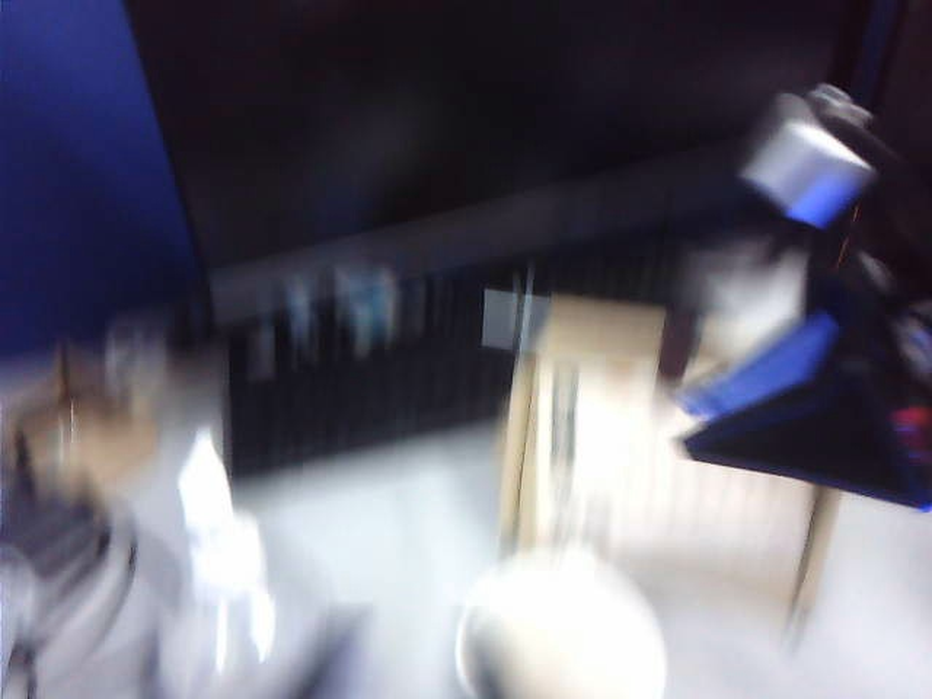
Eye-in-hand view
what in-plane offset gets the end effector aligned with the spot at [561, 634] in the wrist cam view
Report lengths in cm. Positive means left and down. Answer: -5.8, +27.3
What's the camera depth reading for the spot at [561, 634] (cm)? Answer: 41.0
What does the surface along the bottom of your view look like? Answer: It is a pale, whitish-grey surface, blurred by motion.
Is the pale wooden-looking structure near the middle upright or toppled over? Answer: It appears to be upright.
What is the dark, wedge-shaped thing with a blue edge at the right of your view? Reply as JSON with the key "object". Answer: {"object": "part of my gripper"}
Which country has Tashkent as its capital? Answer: Uzbekistan
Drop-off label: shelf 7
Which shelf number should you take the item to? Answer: Shelf 7
